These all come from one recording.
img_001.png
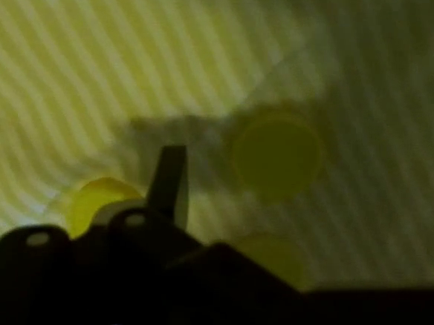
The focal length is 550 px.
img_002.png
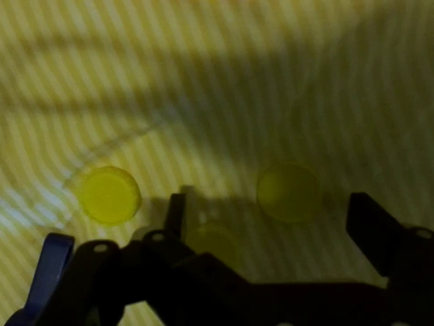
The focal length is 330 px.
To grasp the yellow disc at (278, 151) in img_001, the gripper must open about 0.031 m.
